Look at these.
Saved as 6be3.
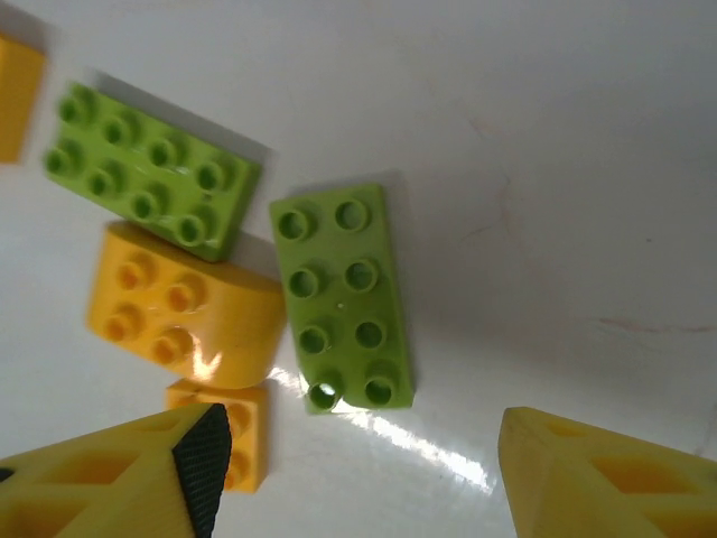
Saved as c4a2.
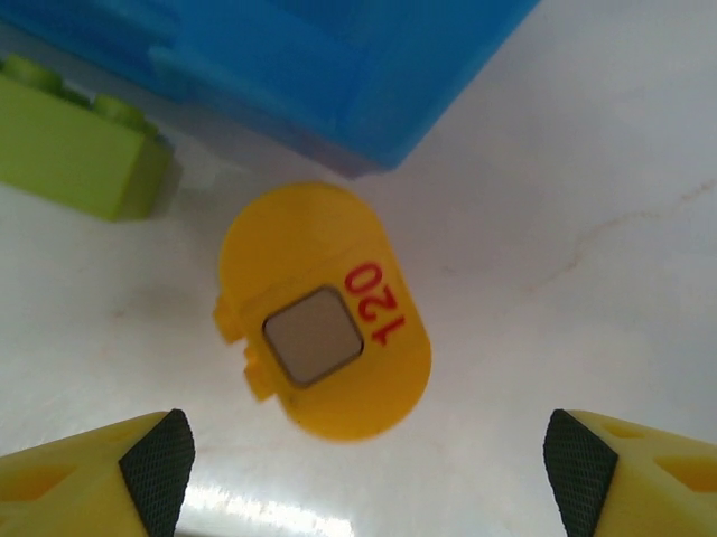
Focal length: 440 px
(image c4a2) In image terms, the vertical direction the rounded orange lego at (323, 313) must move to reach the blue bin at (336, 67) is up.
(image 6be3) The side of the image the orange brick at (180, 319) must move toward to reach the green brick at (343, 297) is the right.
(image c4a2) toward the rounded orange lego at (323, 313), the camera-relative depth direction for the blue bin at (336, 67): farther
